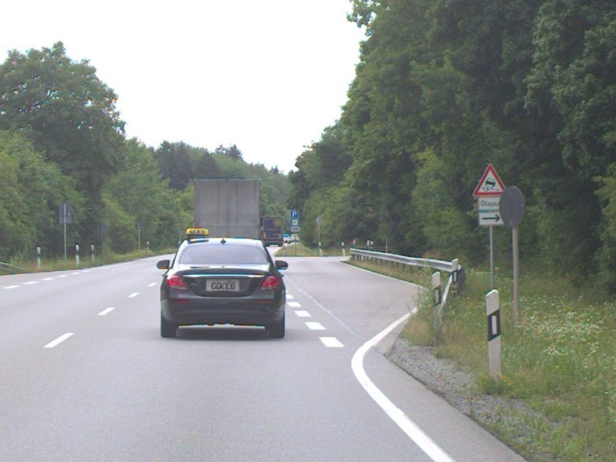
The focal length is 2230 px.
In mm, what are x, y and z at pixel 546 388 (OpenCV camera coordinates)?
(2300, 1512, 21597)

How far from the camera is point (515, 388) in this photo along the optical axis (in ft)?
71.0

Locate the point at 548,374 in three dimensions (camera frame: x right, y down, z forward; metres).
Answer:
(2.41, 1.43, 22.43)

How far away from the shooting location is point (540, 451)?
15.7 meters

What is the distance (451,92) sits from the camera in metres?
73.9

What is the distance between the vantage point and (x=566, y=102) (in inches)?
1959

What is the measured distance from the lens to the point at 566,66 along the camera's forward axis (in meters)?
49.0

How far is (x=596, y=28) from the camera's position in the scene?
48.0 m

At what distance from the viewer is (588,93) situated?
46.6 metres

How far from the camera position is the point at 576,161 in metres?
58.1

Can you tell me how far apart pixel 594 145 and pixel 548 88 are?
4010 mm

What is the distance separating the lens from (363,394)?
21163 millimetres

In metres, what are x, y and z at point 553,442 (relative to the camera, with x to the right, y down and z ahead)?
(1.80, 1.54, 16.41)
